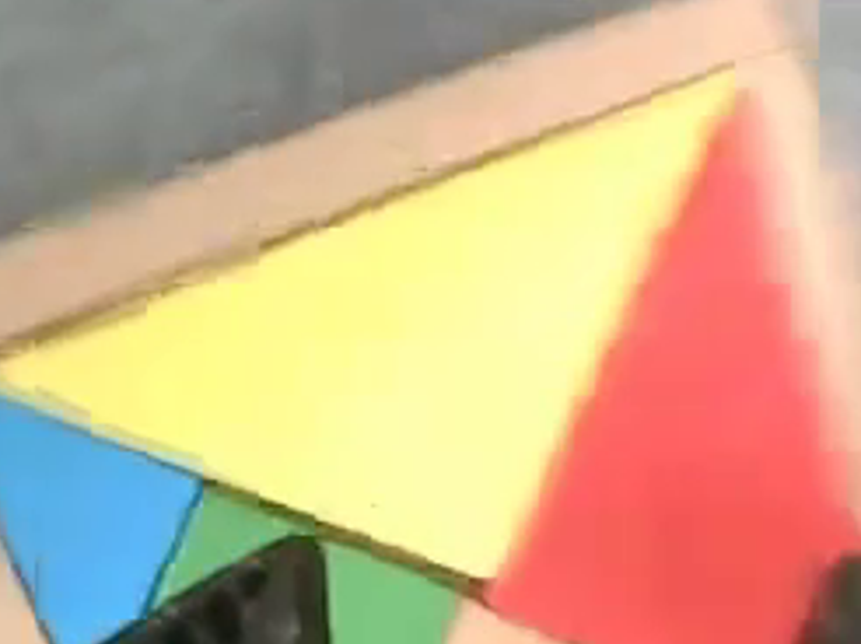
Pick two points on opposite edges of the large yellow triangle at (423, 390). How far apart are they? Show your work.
Physical span ~ 4.9 cm
Opposite edges: (354, 213), (493, 569)
Apparent span = sqrt((493 - 354)**2 + (569 - 213)**2) = 382 px
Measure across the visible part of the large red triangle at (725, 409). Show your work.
Physical span ~ 3.5 cm
Opposite edges: (606, 351), (839, 465)
Apparent span = sqrt((839 - 606)**2 + (465 - 351)**2) = 259 px
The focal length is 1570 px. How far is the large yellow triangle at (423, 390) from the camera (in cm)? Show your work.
Distance = focal length * physical span / apparent span = 1570 * 4.9 / 382 = 20.1 cm
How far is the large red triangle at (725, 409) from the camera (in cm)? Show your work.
Distance = focal length * physical span / apparent span = 1570 * 3.5 / 259 = 21.2 cm
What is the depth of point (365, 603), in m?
0.20
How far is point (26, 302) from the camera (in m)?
0.19
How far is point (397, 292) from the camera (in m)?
0.19
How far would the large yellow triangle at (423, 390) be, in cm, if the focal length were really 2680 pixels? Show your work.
Distance = focal length * physical span / apparent span = 2680 * 4.9 / 382 = 34.4 cm
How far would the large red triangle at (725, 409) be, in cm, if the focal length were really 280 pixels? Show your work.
Distance = focal length * physical span / apparent span = 280 * 3.5 / 259 = 3.8 cm
